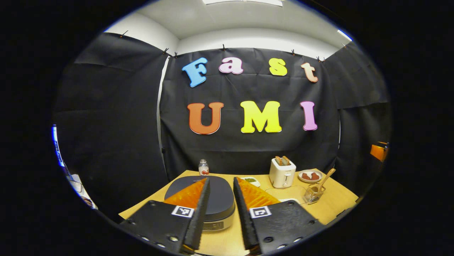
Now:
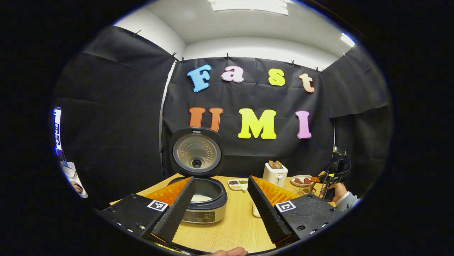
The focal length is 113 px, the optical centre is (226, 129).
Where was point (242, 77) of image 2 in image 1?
[241, 68]
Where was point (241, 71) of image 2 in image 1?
[240, 62]
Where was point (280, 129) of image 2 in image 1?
[285, 121]
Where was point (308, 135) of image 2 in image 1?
[314, 126]
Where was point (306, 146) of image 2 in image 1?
[313, 138]
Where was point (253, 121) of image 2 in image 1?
[256, 114]
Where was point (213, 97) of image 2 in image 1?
[212, 92]
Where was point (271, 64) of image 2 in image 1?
[270, 53]
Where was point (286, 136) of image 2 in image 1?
[291, 129]
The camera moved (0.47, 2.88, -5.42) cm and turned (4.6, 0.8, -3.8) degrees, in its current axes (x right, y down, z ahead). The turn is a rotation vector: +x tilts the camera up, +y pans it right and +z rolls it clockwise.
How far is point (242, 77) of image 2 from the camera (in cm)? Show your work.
In image 1: (241, 68)
Lens distortion: too large to triangulate
Estimated depth ~ 93.9 cm
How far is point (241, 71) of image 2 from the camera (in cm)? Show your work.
In image 1: (240, 62)
Lens distortion: too large to triangulate
Estimated depth ~ 94.5 cm
